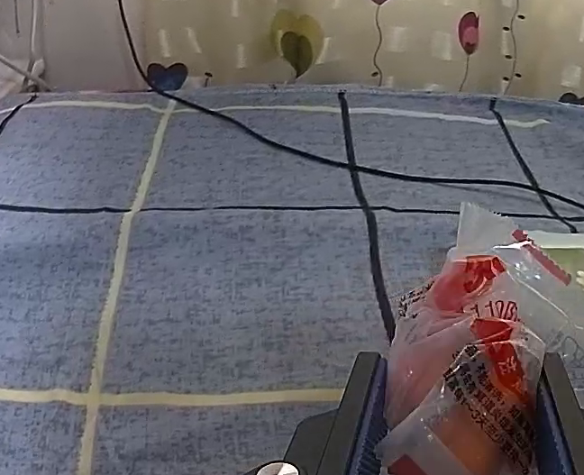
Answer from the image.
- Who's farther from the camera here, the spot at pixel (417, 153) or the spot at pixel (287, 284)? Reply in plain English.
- It's the spot at pixel (417, 153).
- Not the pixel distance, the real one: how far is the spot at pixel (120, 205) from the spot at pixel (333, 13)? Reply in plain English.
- My estimate is 29.7 cm.
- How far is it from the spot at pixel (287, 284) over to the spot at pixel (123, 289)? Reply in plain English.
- 10.5 cm or so.
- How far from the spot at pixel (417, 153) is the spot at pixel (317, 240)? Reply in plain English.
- That's roughly 16.6 cm.
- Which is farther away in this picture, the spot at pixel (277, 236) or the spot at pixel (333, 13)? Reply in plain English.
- The spot at pixel (333, 13) is deeper.
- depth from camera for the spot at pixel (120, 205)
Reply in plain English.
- Looks like 40.2 cm.
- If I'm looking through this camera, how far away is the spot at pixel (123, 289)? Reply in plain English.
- The camera is 33.6 cm from the spot at pixel (123, 289).
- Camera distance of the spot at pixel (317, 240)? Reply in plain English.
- Looks like 37.8 cm.
